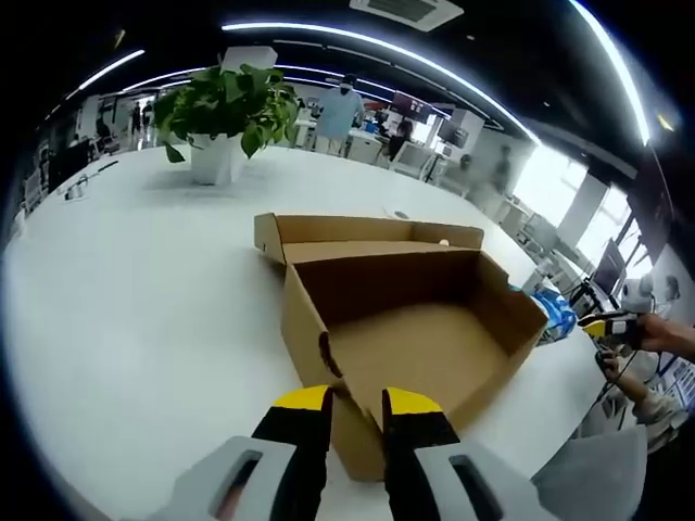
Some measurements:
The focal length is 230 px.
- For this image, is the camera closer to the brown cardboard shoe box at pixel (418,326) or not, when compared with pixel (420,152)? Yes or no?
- yes
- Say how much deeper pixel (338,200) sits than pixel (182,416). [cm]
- about 39.8 cm
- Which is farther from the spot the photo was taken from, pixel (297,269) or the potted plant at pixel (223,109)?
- the potted plant at pixel (223,109)
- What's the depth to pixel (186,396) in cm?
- about 13.5 cm
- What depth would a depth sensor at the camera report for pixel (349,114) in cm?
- about 209.5 cm
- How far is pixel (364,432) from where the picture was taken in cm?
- about 10.1 cm
